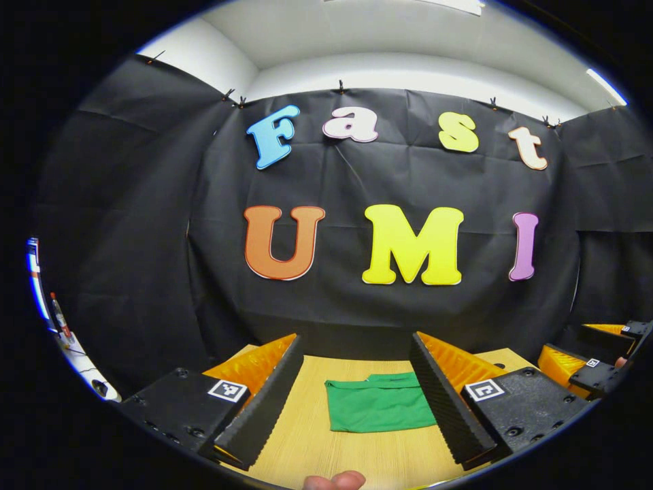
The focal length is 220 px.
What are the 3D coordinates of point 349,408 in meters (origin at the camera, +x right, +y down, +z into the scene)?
(0.034, 0.456, 0.390)

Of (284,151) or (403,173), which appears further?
(284,151)

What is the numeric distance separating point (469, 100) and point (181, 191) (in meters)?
1.35

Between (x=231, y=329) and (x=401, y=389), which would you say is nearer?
(x=401, y=389)

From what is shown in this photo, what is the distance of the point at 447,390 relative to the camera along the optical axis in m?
0.06

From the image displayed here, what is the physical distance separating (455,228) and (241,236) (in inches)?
30.15

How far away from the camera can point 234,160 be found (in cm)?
80.5

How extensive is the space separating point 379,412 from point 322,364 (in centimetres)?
31.0

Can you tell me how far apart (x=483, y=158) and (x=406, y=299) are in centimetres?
69.9

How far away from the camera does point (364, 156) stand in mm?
729

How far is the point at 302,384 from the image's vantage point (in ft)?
1.67

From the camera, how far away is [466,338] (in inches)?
23.20

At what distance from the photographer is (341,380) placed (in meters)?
0.54

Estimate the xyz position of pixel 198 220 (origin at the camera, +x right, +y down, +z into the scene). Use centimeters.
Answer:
(-50.1, -10.5, 73.5)

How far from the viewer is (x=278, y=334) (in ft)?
2.35

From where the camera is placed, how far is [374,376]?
543mm

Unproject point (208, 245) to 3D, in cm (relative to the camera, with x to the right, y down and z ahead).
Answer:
(-44.3, -0.1, 72.8)

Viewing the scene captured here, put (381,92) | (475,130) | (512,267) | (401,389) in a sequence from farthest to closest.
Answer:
(381,92)
(475,130)
(512,267)
(401,389)

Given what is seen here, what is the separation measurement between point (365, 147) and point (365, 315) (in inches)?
26.89

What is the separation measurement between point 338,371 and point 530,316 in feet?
2.55

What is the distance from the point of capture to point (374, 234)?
68.6 cm

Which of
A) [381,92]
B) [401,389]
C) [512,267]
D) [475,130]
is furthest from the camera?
[381,92]
